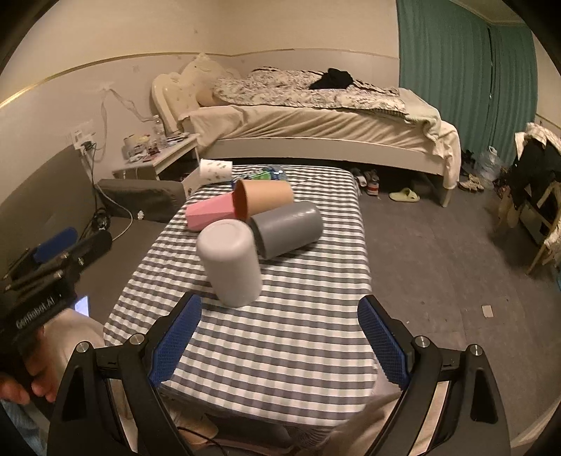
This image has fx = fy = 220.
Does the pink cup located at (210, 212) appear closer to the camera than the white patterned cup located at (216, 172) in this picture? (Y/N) Y
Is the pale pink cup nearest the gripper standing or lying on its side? It is standing.
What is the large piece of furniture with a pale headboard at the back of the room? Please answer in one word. Bed
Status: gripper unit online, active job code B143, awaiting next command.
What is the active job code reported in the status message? The active job code is B143.
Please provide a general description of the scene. The view shows a room in which several cups in different colours are gathered on a table with a black and white checked surface. A dark sofa is on the left, and a bed and green curtains are visible in the background. Black gripper fingers appear at the bottom of the image.
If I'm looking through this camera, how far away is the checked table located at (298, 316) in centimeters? approximately 26 cm
